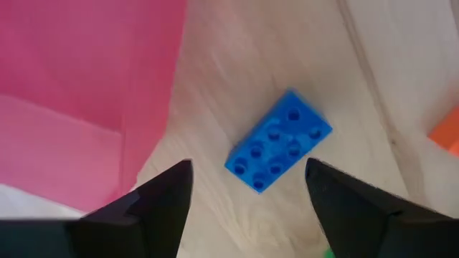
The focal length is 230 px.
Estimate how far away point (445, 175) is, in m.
0.150
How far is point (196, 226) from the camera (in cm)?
20.5
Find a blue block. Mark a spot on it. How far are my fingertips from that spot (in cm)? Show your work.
Where the fingertips would meet: at (253, 171), depth ~ 11.0 cm
Blue block: at (278, 140), depth ~ 14.1 cm
Ahead = object depth - fingertip depth = 14.1 - 11.0 = 3.1 cm
Right of the fingertips ~ 1.8 cm
Down from the fingertips ~ -1.4 cm
Distance = sqrt(ahead**2 + right**2 + down**2) = sqrt(3.1**2 + 1.8**2 + (-1.4)**2) = 3.8 cm
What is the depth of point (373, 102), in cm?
14.1
